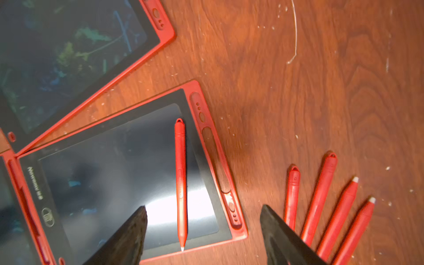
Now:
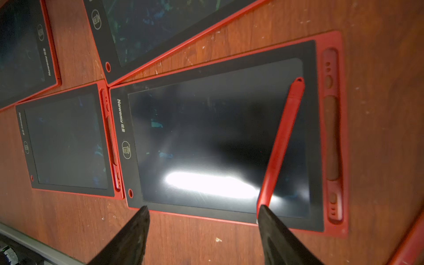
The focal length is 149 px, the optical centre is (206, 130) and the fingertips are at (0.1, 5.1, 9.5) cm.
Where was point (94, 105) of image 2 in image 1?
[4, 179]
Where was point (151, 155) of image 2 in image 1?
[75, 214]
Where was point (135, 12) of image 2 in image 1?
[31, 81]
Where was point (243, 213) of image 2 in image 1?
[171, 244]
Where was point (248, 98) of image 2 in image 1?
[148, 141]
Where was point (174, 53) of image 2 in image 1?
[78, 112]
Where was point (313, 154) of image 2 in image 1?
[206, 176]
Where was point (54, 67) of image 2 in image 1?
out of view
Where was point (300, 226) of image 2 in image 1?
[216, 240]
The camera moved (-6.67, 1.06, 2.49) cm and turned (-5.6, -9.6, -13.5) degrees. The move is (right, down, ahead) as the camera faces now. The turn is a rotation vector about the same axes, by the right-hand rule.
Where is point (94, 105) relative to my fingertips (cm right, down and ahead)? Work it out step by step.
Match in image 1: (4, 179)
Lens distortion: small
Without the rotation = (4, 179) rotated by (5.6, 9.6, 13.5) degrees = (61, 120)
Disparity in x = 61 - 94 = -33 px
Pixels from centre = 61 - 206 = -145 px
Depth = (focal length · move right - pixels from centre · move ahead) / disparity = (149 · (-6.67) - (-145) · 2.49) / (-33) = (-993.83 - (-361.05)) / (-33) = -632.78 / (-33) = 19.2 cm
Right of the camera ≈ -14.4 cm
Down from the camera ≈ -3.0 cm
Offset = (right, down, depth) - fingertips = (-14.4, -3.0, 19.2) - (0.1, 5.1, 9.5) = (-14.5, -8.1, 9.7) cm
Between the fingers? no
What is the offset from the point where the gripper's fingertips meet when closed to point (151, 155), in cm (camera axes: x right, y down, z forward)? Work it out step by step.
Match in image 1: (75, 214)
Lens distortion: small
Without the rotation = (75, 214) rotated by (5.6, 9.6, 13.5) degrees = (106, 163)
Disparity in x = 106 - 151 = -45 px
Pixels from centre = 106 - 206 = -100 px
Depth = (focal length · move right - pixels from centre · move ahead) / disparity = (149 · (-6.67) - (-100) · 2.49) / (-45) = (-993.83 - (-249)) / (-45) = -744.83 / (-45) = 16.6 cm
Right of the camera ≈ -6.1 cm
Down from the camera ≈ 2.5 cm
Offset = (right, down, depth) - fingertips = (-6.1, 2.5, 16.6) - (0.1, 5.1, 9.5) = (-6.2, -2.6, 7.1) cm
Between the fingers? no
